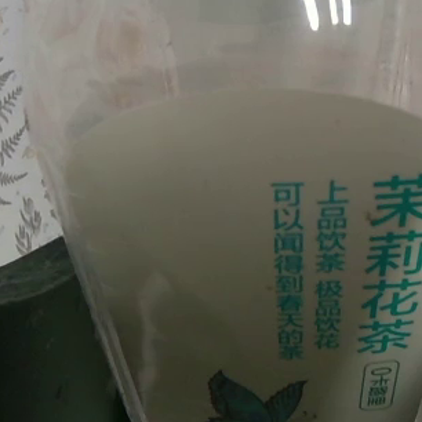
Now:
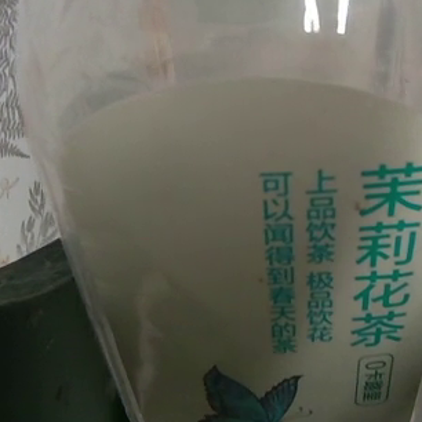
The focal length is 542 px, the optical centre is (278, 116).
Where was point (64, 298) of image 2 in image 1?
on the gripper
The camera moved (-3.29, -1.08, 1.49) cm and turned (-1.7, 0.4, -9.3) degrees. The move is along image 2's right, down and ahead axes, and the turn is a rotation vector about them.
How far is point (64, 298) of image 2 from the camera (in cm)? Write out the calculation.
Same point in image 1: it moves with the camera, so can't triangulate
Depth ≈ 7.0 cm
